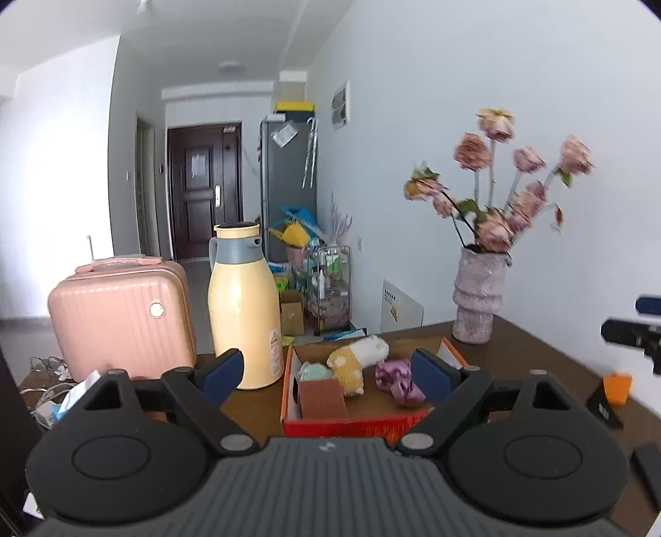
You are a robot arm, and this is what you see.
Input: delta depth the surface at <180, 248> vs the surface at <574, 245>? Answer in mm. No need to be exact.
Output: 3828
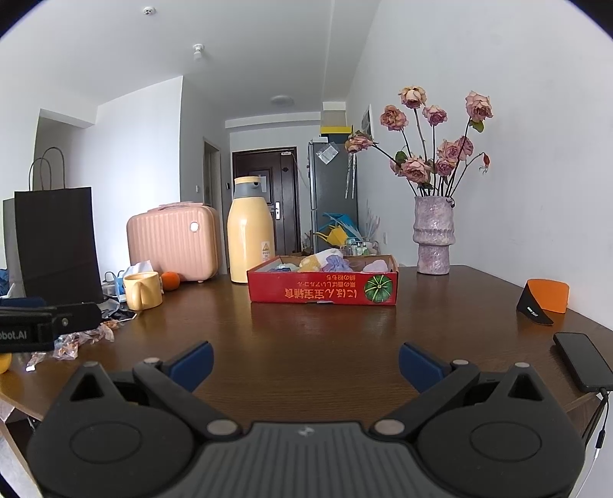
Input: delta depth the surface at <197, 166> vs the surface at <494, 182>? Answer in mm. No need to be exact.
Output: 2558
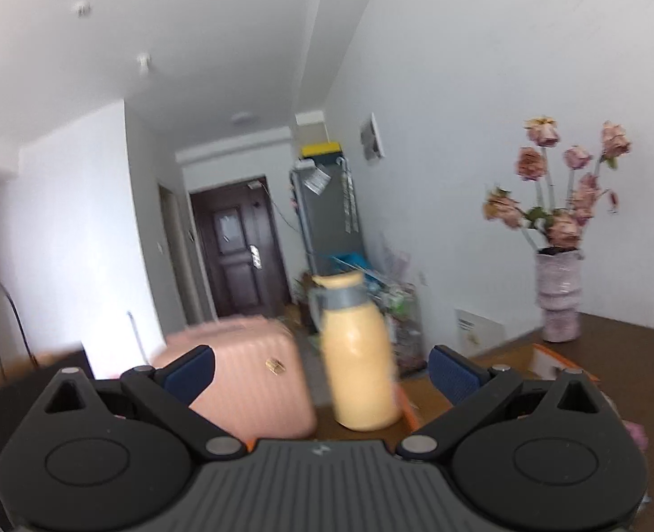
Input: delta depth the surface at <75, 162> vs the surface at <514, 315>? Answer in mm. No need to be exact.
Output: 1053
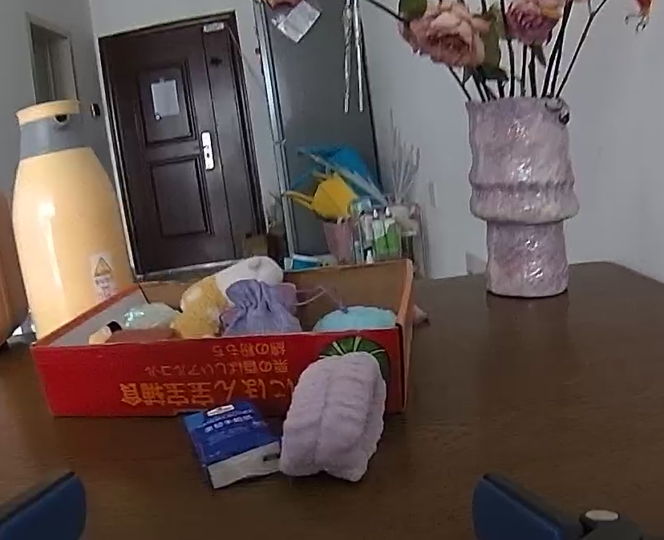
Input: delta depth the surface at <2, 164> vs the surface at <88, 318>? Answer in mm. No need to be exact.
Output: 2213
